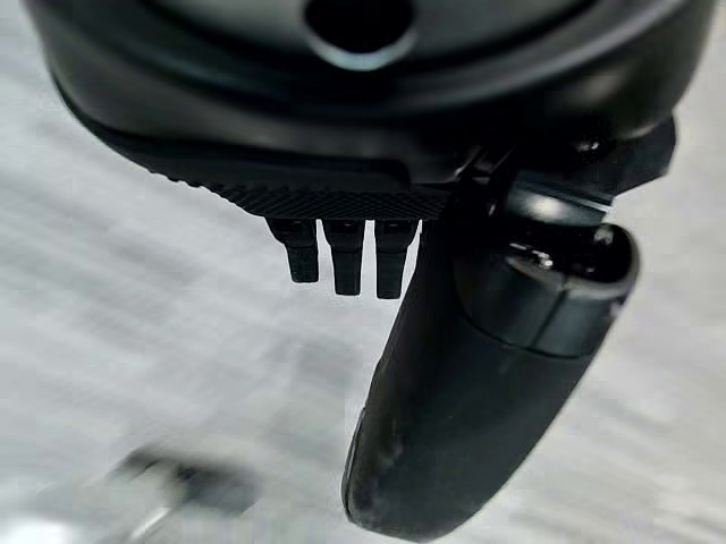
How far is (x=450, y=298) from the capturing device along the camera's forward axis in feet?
0.213

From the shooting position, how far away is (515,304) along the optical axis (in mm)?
58

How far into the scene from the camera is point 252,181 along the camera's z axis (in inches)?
2.75

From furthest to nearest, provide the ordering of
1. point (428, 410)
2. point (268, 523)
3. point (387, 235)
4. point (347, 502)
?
point (268, 523) → point (387, 235) → point (347, 502) → point (428, 410)

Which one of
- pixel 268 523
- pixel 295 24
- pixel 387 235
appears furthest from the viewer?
pixel 268 523

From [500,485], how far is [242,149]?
9.5cm

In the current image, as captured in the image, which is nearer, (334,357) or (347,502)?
(347,502)

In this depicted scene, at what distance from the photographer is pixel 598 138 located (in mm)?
56

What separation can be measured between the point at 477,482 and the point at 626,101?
8.3 cm

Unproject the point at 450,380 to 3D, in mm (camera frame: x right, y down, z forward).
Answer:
(15, 20, 71)

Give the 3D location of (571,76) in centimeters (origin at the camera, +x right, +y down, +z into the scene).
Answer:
(2.7, -2.9, 4.9)

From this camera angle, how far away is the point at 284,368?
1.785 ft

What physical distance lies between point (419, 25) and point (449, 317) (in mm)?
46

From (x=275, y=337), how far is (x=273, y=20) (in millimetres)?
531

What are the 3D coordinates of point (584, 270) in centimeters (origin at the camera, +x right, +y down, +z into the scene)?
(3.4, -0.2, 5.7)

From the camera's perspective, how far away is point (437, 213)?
77 millimetres

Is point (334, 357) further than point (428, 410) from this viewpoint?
Yes

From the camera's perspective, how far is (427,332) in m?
0.071

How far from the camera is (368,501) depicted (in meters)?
0.098

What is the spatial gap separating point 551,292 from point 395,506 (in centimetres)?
7.3

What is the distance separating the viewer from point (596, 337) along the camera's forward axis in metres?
0.060

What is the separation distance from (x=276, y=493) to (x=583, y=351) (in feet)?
1.973

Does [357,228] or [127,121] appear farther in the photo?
[357,228]
